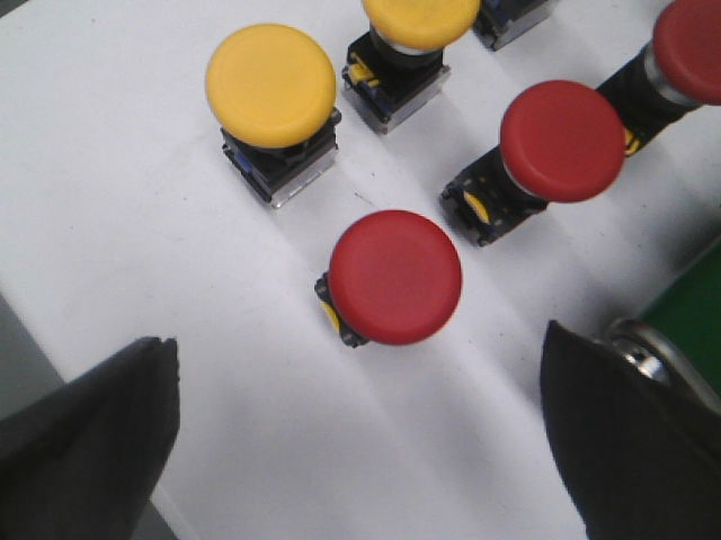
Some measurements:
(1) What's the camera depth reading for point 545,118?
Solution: 0.167 meters
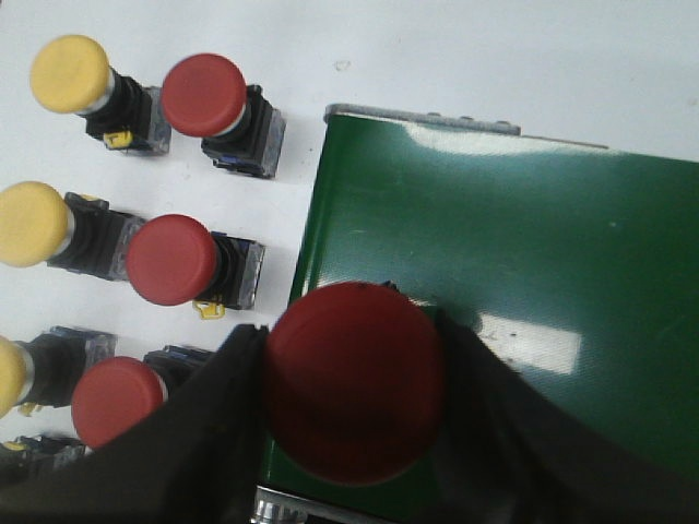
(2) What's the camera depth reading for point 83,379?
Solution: 0.217 meters
